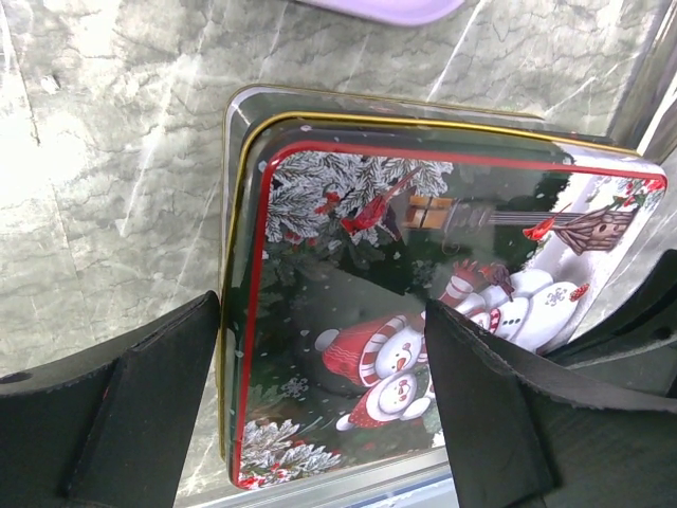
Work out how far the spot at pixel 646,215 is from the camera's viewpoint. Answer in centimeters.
17.0 centimeters
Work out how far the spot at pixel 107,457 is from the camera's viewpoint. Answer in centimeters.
7.9 centimeters
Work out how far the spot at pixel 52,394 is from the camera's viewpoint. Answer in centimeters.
6.4 centimeters
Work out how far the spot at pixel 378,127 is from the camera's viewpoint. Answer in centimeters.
12.2 centimeters
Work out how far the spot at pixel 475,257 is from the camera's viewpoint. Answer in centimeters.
15.2 centimeters
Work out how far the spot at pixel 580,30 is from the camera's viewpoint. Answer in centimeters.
19.8 centimeters
